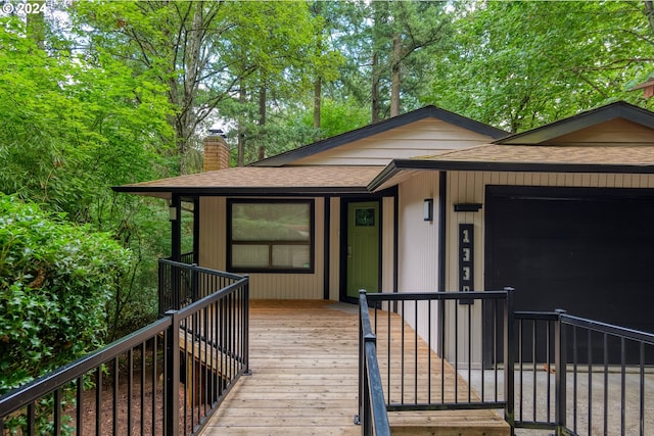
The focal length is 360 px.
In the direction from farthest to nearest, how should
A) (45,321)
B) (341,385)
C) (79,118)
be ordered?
(79,118)
(341,385)
(45,321)

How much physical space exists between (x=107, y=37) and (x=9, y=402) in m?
13.2

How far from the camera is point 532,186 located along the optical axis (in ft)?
13.3

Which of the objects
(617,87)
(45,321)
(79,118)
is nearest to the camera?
(45,321)

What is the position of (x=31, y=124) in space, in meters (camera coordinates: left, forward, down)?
(4.05, 4.90, -1.29)

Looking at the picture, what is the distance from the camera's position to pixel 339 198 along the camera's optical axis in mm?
7047

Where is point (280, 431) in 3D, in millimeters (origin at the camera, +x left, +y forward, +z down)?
(363, 2795, 1666)

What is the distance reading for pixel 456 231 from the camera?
4051 millimetres

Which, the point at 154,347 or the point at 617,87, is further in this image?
the point at 617,87

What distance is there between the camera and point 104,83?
6094 millimetres

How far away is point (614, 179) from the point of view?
4.11m

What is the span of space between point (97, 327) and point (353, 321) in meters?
3.55

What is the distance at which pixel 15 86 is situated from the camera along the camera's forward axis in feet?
15.8

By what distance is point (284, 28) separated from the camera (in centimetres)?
1173

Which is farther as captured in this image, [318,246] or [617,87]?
[617,87]

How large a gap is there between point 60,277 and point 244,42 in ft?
36.5

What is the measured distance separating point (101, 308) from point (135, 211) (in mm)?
4225

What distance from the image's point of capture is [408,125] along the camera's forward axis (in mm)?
7324

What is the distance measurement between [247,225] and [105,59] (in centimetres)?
395

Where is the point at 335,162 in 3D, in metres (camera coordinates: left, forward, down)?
(-0.19, 7.68, -1.18)

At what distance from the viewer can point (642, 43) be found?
9.69 meters

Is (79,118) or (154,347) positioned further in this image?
(79,118)

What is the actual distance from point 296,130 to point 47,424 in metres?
12.3
